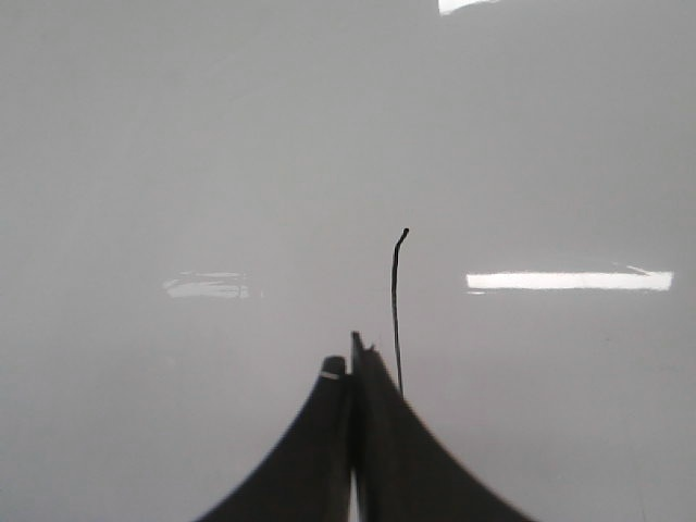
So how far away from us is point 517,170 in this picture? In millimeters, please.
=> 397
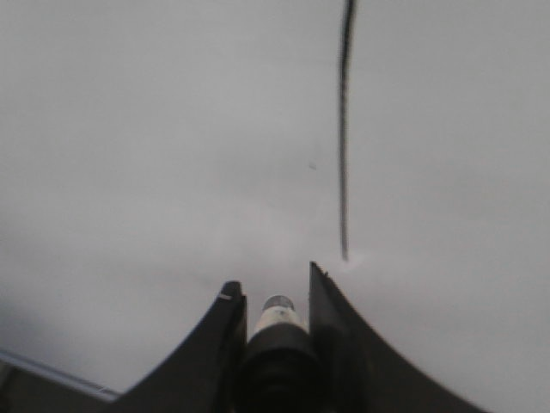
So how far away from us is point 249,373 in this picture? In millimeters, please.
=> 71
